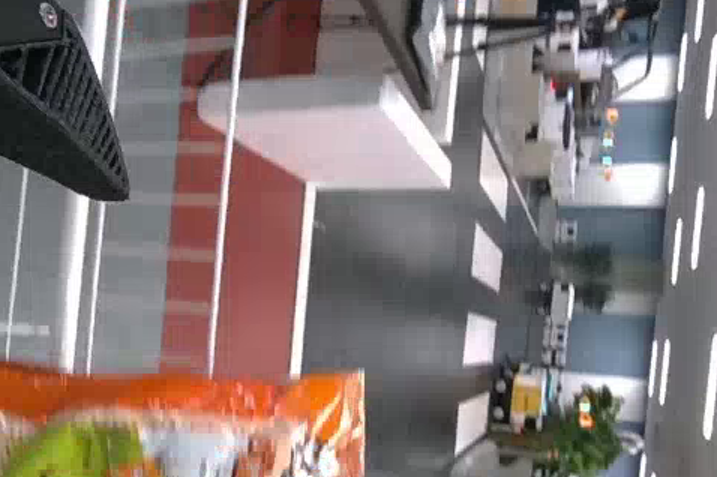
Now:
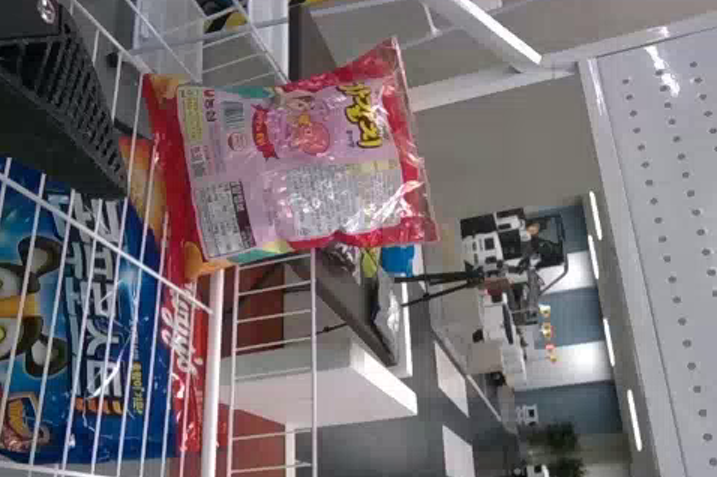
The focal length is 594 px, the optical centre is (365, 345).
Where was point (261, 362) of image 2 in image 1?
[281, 87]
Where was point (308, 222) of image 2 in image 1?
out of view
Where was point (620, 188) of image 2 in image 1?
out of view
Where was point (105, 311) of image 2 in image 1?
out of view
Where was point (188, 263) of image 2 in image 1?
out of view
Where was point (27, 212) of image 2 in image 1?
out of view
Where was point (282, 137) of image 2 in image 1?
out of view
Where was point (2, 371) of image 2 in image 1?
out of view
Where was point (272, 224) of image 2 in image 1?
out of view
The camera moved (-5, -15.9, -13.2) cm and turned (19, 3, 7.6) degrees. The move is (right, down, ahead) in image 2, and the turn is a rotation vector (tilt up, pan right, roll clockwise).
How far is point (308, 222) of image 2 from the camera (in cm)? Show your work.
Match in image 1: out of view, so can't triangulate
Depth ≈ 48.2 cm
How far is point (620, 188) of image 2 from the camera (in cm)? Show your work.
Match in image 1: out of view, so can't triangulate
Depth ≈ 44.7 cm
